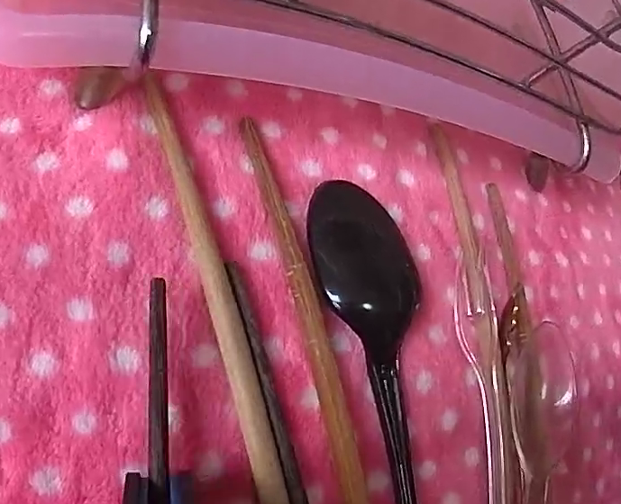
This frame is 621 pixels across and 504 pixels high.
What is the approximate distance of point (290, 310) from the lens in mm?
155

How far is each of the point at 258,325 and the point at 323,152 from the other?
0.064 metres

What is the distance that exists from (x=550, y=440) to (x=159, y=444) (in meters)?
0.144

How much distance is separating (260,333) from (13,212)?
72 mm

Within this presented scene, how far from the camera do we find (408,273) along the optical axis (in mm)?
173

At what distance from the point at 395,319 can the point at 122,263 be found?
0.080 metres

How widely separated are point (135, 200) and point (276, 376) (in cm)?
6.0

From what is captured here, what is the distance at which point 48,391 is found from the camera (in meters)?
0.115

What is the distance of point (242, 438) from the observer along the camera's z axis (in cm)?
13.5

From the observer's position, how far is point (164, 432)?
120 millimetres

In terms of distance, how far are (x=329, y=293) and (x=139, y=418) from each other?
2.53 inches

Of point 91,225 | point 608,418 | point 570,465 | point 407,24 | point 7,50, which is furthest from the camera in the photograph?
point 608,418

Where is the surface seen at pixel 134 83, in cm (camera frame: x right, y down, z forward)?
(-5.0, -5.3, 15.9)

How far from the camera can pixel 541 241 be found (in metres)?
0.226

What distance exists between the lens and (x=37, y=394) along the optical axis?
11.4 cm

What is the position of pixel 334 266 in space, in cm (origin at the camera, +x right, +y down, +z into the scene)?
(0.7, 0.4, 16.2)

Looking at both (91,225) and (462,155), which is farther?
(462,155)

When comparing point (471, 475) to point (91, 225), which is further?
point (471, 475)

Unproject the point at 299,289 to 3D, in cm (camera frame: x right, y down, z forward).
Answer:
(-0.3, 1.0, 15.4)

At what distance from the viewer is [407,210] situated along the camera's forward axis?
19.0 cm

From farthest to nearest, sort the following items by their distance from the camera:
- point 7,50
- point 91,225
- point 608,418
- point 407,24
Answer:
1. point 608,418
2. point 407,24
3. point 91,225
4. point 7,50

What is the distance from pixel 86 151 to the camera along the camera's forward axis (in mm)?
141

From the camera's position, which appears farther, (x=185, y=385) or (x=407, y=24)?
(x=407, y=24)
